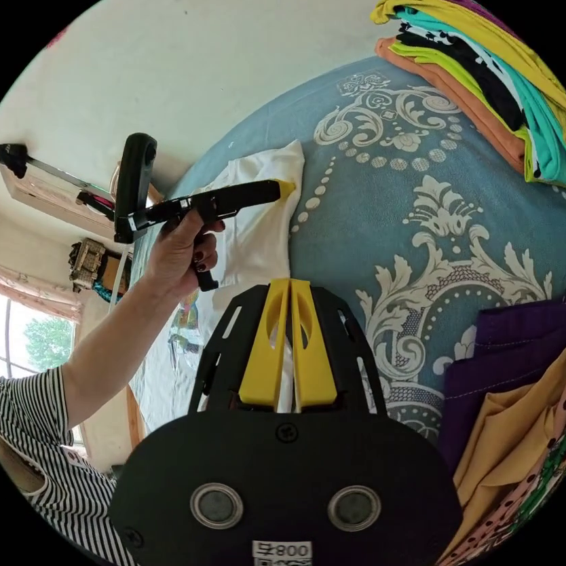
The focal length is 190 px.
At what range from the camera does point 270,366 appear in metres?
0.069

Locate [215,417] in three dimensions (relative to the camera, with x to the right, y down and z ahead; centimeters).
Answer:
(-2.1, 4.0, 4.6)

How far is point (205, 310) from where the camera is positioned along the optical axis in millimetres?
315

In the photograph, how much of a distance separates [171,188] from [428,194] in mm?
1122

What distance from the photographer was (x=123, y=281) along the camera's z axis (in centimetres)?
201.7

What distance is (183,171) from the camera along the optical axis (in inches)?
30.14

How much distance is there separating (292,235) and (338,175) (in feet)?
0.326

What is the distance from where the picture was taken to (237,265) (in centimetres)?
28.5

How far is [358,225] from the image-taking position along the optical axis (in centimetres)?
18.2

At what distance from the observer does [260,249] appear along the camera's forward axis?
25.9cm

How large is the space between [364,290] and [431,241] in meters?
0.075

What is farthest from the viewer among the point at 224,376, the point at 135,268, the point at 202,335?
the point at 135,268

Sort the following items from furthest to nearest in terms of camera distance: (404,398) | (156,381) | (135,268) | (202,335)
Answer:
(135,268)
(156,381)
(202,335)
(404,398)

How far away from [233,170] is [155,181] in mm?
786

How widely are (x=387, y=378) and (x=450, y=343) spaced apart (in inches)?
2.27

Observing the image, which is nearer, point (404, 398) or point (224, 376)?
point (224, 376)

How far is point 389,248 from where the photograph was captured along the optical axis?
0.155m

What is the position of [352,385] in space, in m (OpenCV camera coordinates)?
(0.025, 0.037, 0.060)

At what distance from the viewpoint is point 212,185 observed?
469 mm

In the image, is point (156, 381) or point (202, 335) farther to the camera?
point (156, 381)

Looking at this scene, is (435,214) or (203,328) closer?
(435,214)

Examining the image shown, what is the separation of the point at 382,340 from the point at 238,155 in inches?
20.42

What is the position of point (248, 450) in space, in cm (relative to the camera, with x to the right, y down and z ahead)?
(-1.0, 4.5, 3.9)
